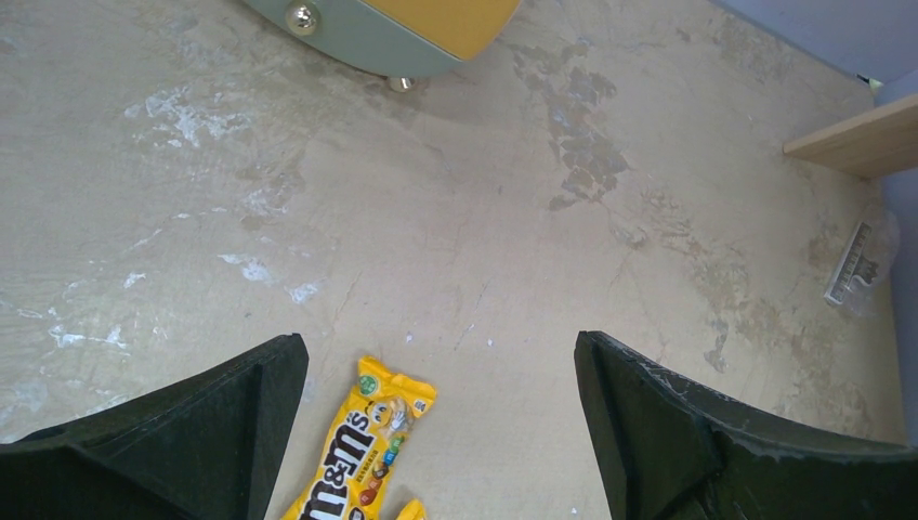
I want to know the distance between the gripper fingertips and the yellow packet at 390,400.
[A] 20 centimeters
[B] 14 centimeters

[A]

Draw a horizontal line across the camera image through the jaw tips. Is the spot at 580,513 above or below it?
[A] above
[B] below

[B]

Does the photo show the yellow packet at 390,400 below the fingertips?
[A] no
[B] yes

[B]

